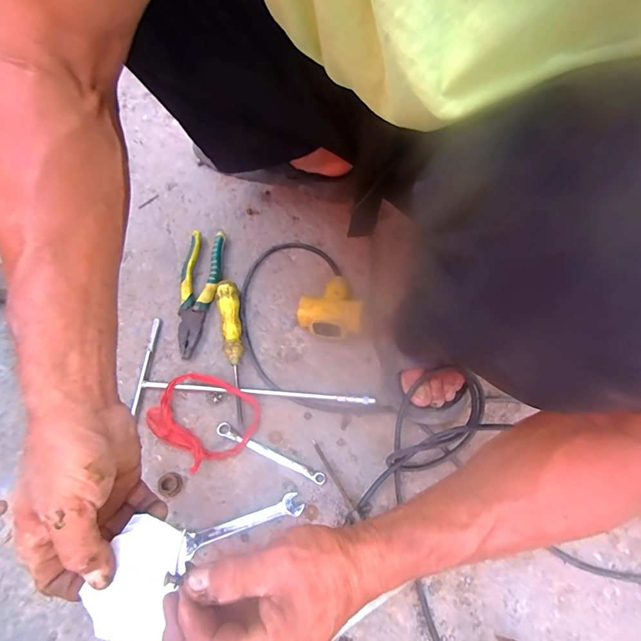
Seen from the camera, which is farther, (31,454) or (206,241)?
(206,241)

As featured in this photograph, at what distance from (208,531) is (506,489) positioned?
0.31m

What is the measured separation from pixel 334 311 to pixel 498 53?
0.34m

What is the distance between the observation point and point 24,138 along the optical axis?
247 millimetres

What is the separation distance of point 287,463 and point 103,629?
0.22 m

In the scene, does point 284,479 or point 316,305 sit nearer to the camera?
point 284,479

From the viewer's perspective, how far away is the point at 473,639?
39.1 cm

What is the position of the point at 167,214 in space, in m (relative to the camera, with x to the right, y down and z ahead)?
(-0.242, -0.167, 0.607)

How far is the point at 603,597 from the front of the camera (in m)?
0.41

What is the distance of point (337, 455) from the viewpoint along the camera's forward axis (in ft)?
1.52

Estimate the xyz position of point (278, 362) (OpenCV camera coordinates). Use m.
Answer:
(-0.056, 0.055, 0.507)

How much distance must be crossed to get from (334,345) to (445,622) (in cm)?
32.6

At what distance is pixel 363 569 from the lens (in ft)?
0.84

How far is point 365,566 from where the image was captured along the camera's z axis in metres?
0.26

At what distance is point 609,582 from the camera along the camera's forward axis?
1.375ft

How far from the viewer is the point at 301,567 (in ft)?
0.79

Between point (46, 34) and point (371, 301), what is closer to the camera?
point (46, 34)

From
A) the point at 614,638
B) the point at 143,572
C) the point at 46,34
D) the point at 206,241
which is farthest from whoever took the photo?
the point at 206,241

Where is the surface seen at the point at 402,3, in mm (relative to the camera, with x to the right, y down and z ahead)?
(38, -148, 179)

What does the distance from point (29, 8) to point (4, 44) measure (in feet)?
0.10

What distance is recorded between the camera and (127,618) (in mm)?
250

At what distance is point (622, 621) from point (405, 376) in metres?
0.33

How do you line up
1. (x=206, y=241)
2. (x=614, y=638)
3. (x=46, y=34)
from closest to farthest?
(x=46, y=34)
(x=614, y=638)
(x=206, y=241)
